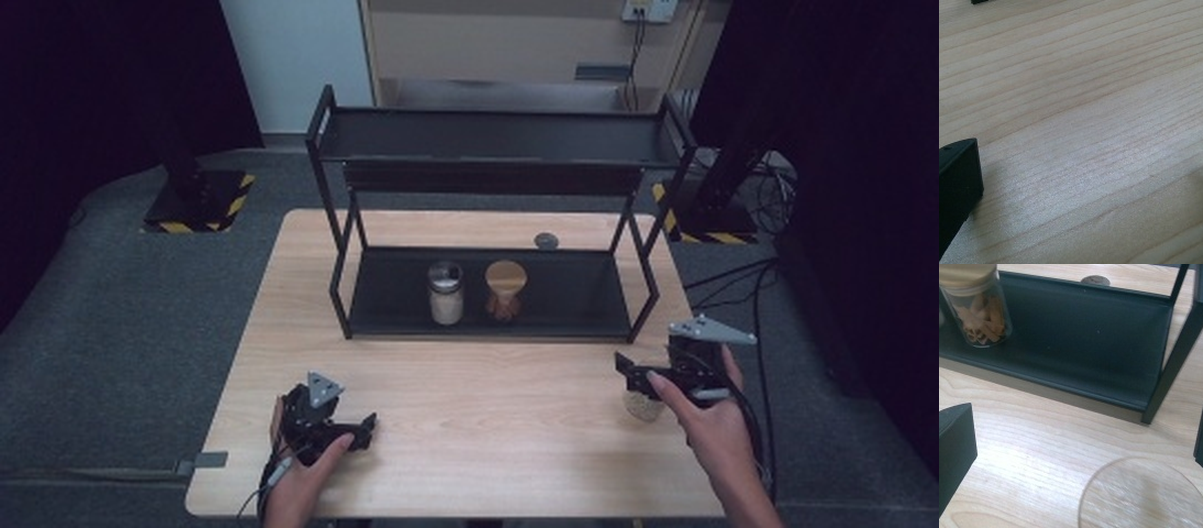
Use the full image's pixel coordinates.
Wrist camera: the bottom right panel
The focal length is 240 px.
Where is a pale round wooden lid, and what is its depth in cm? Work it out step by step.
Location: (1146, 495)
Edges: (1083, 492), (1199, 492)
Apparent size = 1199 - 1083 = 116 px
Real size ≈ 5.9 cm
Depth = focal length × real size / apparent size = 240 × 5.9 / 116 = 12.2 cm
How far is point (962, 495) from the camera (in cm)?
20.8
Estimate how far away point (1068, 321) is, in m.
0.317
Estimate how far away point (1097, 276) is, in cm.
39.4
